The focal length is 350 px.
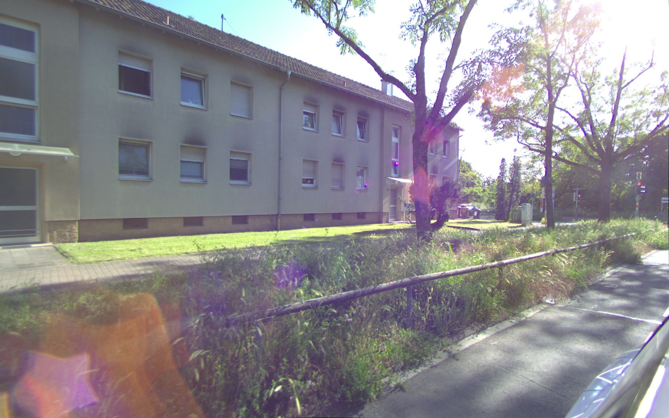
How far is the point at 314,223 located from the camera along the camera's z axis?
57.8 ft

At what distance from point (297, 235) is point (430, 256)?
6.56 m

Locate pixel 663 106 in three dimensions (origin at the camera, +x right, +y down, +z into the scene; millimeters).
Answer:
(18423, -5262, 19104)

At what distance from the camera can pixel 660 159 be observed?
1824 inches

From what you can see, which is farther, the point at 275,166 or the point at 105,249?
the point at 275,166

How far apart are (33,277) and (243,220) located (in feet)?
29.4

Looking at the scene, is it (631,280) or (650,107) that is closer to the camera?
(631,280)

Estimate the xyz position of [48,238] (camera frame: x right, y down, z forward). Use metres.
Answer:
(-8.20, 0.95, 10.07)

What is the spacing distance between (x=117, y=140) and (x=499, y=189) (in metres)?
26.8

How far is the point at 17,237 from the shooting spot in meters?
9.80

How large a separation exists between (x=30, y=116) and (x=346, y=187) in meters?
13.3

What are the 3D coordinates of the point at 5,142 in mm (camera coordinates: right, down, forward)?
(-8661, -1609, 9224)

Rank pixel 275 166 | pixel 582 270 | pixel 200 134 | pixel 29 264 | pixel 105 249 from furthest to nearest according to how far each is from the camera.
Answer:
1. pixel 275 166
2. pixel 200 134
3. pixel 105 249
4. pixel 29 264
5. pixel 582 270

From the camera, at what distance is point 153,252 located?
8.53 metres

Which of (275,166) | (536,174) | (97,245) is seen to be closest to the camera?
(97,245)

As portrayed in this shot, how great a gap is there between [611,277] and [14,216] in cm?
1525

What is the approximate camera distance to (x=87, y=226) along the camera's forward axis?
1093 cm

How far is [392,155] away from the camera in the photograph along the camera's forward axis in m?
21.6

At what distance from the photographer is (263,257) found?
7073 mm

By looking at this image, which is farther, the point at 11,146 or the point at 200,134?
the point at 200,134

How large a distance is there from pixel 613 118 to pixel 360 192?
1432 cm

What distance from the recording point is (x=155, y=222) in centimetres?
1233

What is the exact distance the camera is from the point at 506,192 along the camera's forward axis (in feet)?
93.2
